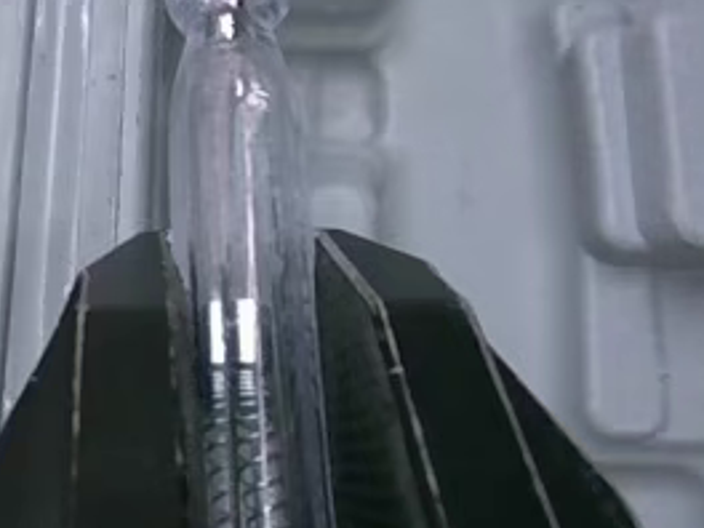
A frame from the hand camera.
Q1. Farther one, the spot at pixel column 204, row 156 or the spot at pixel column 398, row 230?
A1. spot at pixel column 398, row 230

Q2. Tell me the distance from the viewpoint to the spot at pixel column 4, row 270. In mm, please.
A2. 110

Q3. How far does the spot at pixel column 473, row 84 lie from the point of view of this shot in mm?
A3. 148

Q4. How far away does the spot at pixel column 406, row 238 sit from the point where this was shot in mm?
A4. 140

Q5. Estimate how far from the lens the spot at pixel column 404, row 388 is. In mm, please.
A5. 72

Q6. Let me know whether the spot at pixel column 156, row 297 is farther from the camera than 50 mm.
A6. Yep

